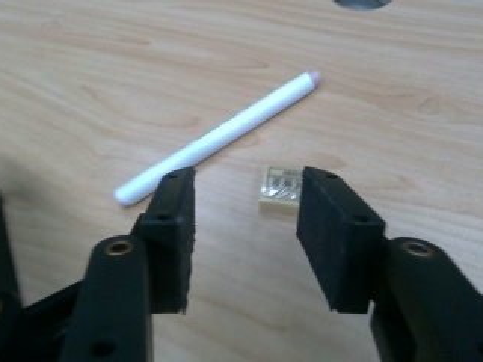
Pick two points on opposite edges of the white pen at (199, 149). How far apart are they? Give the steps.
Actual size: about 14.5 cm
Edge pixels: (118, 200), (320, 74)
Size in pixels = sqrt((320 - 118)^2 + (200 - 74)^2) = 238 px
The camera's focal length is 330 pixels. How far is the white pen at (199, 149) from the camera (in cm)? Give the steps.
Distance from the camera = focal length * actual size / size in pixels = 330 * 14.5 / 238 = 20.1 cm
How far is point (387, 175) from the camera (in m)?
0.18
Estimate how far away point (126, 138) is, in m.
0.21
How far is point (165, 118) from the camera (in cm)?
21.8
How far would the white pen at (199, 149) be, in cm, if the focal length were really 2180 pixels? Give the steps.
Distance from the camera = focal length * actual size / size in pixels = 2180 * 14.5 / 238 = 132.8 cm
